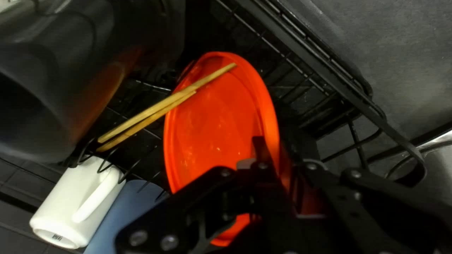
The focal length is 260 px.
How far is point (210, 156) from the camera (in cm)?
23.3
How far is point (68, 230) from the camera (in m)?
0.293
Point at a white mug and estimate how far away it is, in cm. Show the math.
Location: (76, 204)
Edges: (54, 187), (103, 218)
Size in pixels = sqrt((103 - 54)^2 + (218 - 187)^2) = 58 px
Actual size: about 6.9 cm
Depth = focal length * actual size / size in pixels = 260 * 6.9 / 58 = 30.9 cm
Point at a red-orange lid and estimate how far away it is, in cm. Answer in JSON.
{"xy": [215, 120], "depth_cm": 22.7}
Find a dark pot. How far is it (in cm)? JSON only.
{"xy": [42, 102], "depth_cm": 9.6}
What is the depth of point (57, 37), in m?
0.116
